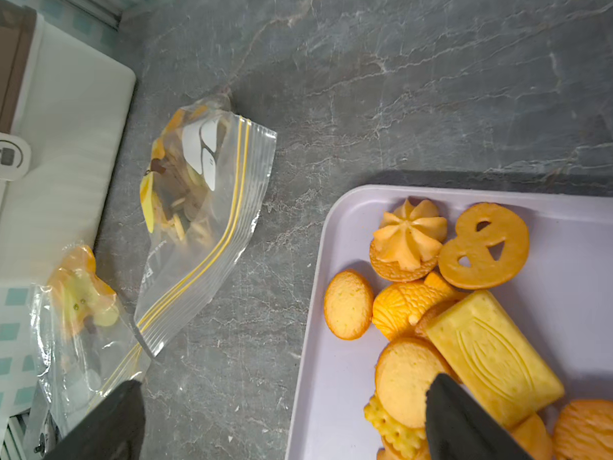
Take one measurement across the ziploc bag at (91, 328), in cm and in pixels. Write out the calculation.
Real size ≈ 12.8 cm
Edge pixels: (34, 359), (124, 311)
Apparent size = √((124 − 34)² + (359 − 311)²) = 102 px
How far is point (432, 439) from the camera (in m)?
0.09
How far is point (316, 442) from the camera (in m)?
0.24
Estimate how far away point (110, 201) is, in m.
0.51
